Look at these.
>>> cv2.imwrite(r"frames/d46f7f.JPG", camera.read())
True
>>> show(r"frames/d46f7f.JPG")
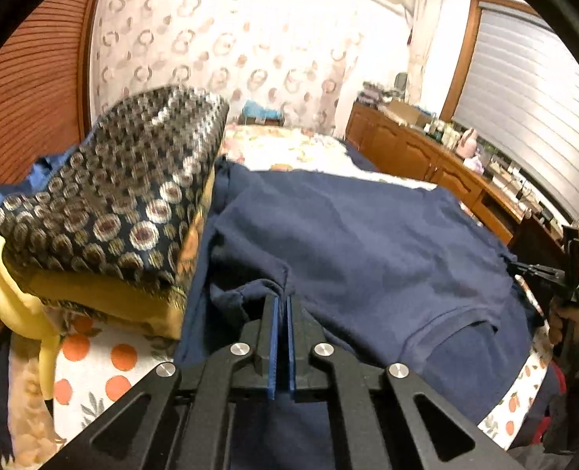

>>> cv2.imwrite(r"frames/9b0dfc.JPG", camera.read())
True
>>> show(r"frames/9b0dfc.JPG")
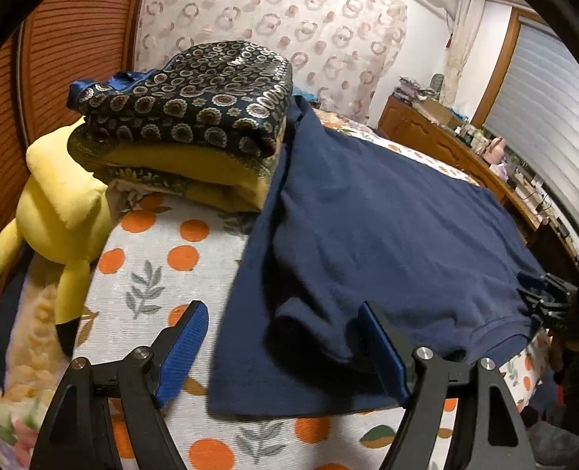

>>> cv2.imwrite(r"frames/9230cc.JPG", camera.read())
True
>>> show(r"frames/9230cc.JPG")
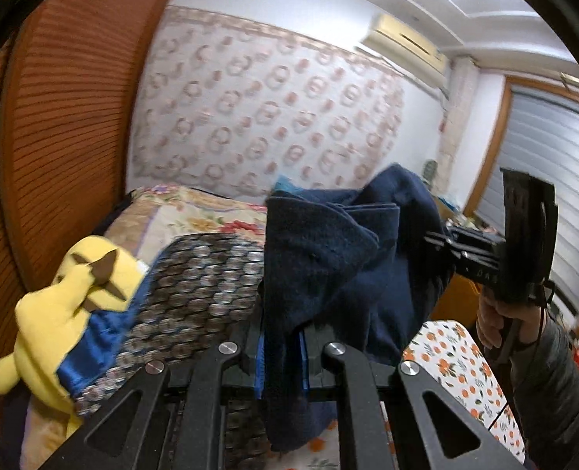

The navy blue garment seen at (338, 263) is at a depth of 3.8 inches.
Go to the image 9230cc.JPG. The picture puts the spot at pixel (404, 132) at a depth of 72.9 inches.
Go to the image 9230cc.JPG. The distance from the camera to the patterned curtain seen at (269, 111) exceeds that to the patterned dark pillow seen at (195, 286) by 55.8 inches.
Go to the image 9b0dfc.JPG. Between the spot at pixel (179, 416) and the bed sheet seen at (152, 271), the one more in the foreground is the spot at pixel (179, 416).
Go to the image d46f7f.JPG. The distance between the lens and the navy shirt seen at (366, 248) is 8.1 inches.
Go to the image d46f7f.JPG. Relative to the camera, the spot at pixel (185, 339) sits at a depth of 4.9 inches.
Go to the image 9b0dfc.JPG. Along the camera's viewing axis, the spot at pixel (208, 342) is 4.0 inches out.
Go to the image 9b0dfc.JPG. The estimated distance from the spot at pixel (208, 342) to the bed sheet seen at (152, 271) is 2.0 inches.
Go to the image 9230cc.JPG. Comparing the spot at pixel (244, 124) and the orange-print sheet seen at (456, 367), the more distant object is the spot at pixel (244, 124).
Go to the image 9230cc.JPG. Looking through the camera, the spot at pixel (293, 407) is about 3.6 inches away.
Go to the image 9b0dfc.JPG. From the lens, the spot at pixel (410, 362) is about 2.6 inches away.
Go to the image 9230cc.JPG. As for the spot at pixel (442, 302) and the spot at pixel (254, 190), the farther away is the spot at pixel (254, 190).
